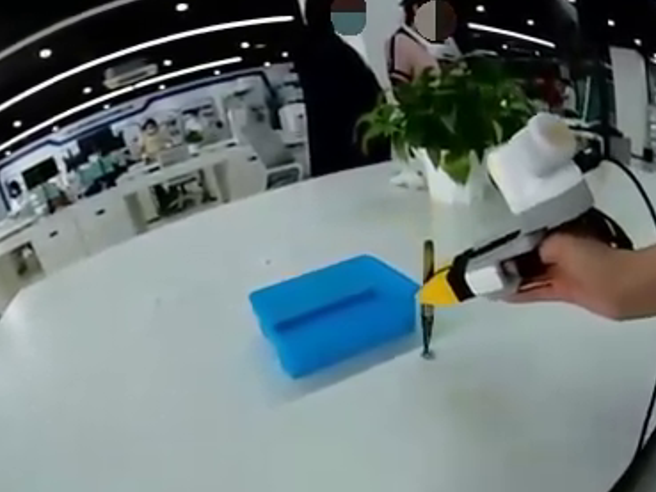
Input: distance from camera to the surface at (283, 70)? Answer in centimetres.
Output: 525.9 centimetres
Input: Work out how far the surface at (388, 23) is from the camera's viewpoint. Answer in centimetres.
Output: 167.0 centimetres
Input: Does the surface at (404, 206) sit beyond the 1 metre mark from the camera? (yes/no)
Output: no
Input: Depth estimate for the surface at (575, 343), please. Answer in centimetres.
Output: 35.2 centimetres
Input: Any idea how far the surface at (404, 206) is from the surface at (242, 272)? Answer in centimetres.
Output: 40.1 centimetres
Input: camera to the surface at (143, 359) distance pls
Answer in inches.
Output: 17.3 inches
